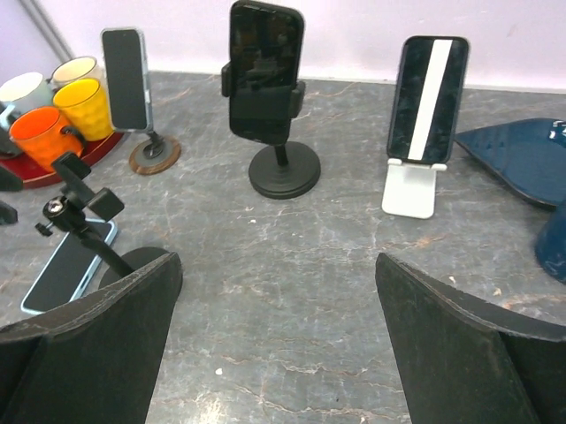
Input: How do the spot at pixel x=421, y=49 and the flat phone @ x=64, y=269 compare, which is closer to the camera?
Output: spot at pixel x=421, y=49
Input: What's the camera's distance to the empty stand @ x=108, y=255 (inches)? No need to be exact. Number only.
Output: 15
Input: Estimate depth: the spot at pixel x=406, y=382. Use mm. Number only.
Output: 114
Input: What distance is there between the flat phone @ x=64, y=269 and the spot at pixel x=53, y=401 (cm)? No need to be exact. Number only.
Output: 49
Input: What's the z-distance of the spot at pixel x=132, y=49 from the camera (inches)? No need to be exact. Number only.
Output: 20
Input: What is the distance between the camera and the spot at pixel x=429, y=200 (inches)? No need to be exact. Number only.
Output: 18
